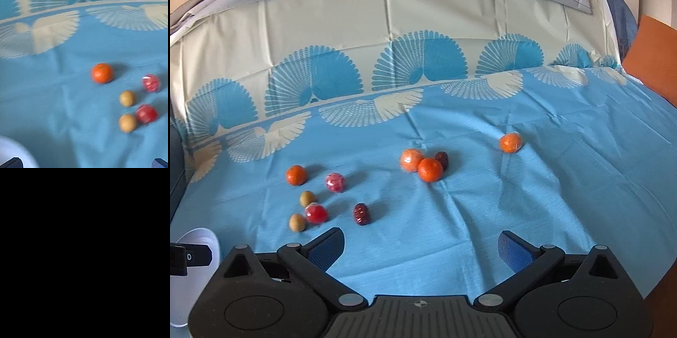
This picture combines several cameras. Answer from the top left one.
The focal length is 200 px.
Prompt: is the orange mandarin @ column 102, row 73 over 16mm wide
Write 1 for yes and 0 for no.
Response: 1

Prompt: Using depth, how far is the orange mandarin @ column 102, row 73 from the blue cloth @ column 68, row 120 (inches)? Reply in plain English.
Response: The distance from the orange mandarin @ column 102, row 73 to the blue cloth @ column 68, row 120 is 4.0in.

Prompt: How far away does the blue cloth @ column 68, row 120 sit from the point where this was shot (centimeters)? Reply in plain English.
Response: The estimated depth of the blue cloth @ column 68, row 120 from the camera is 31.9cm.

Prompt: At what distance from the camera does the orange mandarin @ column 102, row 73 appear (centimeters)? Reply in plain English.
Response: The range from the camera to the orange mandarin @ column 102, row 73 is 34.0cm.

